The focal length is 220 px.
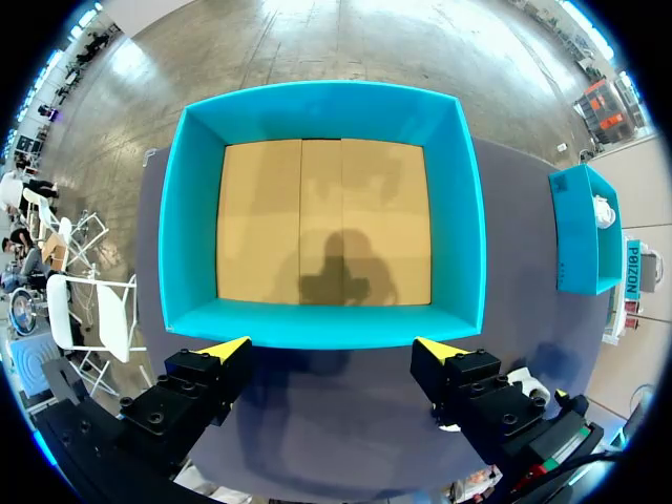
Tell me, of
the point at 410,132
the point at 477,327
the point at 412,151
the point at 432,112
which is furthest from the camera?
the point at 412,151

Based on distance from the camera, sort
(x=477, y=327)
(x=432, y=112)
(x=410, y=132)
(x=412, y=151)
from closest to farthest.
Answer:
(x=477, y=327) → (x=432, y=112) → (x=410, y=132) → (x=412, y=151)

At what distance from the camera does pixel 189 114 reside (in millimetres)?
211

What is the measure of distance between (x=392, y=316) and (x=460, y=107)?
29.6cm

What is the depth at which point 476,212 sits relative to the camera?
209mm

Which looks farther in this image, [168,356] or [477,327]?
[168,356]

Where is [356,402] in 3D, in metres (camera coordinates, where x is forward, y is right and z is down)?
(0.344, 0.041, 0.267)

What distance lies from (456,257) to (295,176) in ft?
0.880

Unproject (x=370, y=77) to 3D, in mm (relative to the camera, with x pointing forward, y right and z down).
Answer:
(1131, 246, -1229)

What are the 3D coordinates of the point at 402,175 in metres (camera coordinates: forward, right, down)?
(0.338, 0.113, -0.135)

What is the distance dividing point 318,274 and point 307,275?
0.059 feet

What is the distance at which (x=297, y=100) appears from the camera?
0.232 m

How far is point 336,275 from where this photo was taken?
33.8 centimetres

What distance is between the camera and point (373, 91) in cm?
21.4

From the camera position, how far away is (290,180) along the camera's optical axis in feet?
1.104

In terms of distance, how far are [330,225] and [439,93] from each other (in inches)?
9.91

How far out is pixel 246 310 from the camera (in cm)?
29.2

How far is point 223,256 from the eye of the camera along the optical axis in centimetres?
33.7

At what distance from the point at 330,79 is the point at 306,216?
1374mm

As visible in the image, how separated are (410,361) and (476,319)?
0.179 metres

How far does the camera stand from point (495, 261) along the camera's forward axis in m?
0.345

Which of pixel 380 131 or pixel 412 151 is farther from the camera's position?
pixel 412 151

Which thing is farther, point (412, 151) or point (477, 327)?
point (412, 151)
